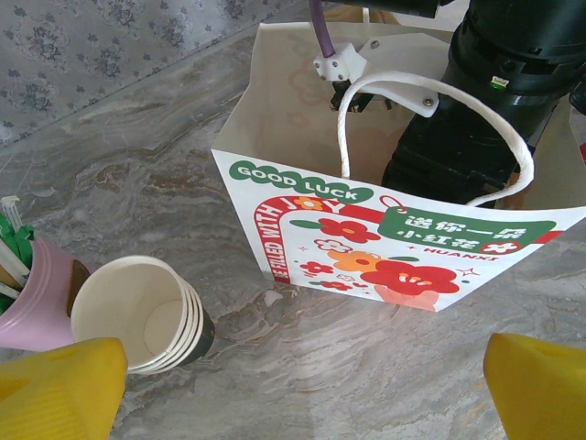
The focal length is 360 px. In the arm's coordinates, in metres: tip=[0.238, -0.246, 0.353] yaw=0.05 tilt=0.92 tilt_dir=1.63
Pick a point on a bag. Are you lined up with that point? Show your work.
Bag: pixel (354, 237)
Spot straight below the gripper: (306, 391)
Error right in the image ≈ 0.037 m
Error up in the image ≈ 0.098 m
Image right, in the arm's axes = (cos(yaw), sin(yaw)) = (cos(0.05), sin(0.05)) = (0.999, 0.050)
Image up, in the arm's axes = (-sin(yaw), cos(yaw)) = (-0.050, 0.999)
Move = error right × image right + error up × image up = 0.037 × (0.999, 0.050) + 0.098 × (-0.050, 0.999) = (0.032, 0.100) m
Target = tip + move = (0.238, -0.246) + (0.032, 0.100) = (0.270, -0.146) m
Distance to move = √(0.032² + 0.100²) = 0.105 m
Lined up (within 0.02 m)? 0.105 ≥ 0.02, so no
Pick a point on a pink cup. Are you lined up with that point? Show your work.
Pink cup: pixel (35, 324)
Spot straight below the gripper: (306, 391)
Error right in the image ≈ -0.238 m
Error up in the image ≈ 0.047 m
Image right, in the arm's axes = (cos(yaw), sin(yaw)) = (cos(0.05), sin(0.05)) = (0.999, 0.050)
Image up, in the arm's axes = (-sin(yaw), cos(yaw)) = (-0.050, 0.999)
Move = error right × image right + error up × image up = -0.238 × (0.999, 0.050) + 0.047 × (-0.050, 0.999) = (-0.240, 0.035) m
Target = tip + move = (0.238, -0.246) + (-0.240, 0.035) = (-0.002, -0.211) m
Distance to move = √((-0.240)² + 0.035²) = 0.243 m
Lined up (within 0.02 m)? 0.243 ≥ 0.02, so no
